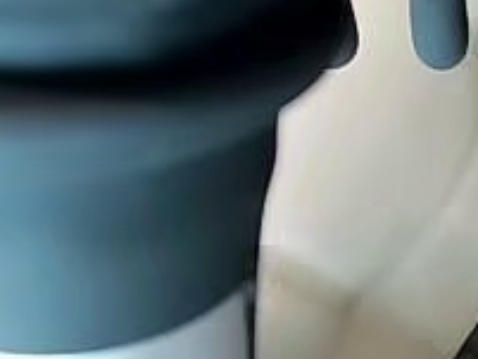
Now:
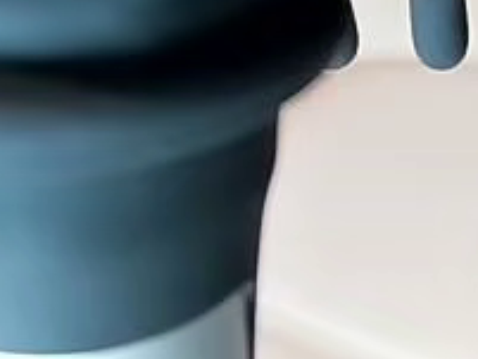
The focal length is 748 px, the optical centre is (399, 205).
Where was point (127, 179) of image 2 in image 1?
on the gripper
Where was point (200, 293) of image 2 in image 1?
on the gripper
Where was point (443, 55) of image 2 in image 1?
on the gripper
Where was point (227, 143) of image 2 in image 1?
on the gripper
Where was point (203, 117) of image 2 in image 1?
on the gripper
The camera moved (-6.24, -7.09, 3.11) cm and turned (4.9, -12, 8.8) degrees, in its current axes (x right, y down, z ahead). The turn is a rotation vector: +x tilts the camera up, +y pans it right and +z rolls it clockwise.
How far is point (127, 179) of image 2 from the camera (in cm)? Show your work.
Match in image 1: it moves with the camera, so can't triangulate
Depth by eye ≈ 5.2 cm
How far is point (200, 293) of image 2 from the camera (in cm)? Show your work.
Match in image 1: it moves with the camera, so can't triangulate
Depth by eye ≈ 6.2 cm
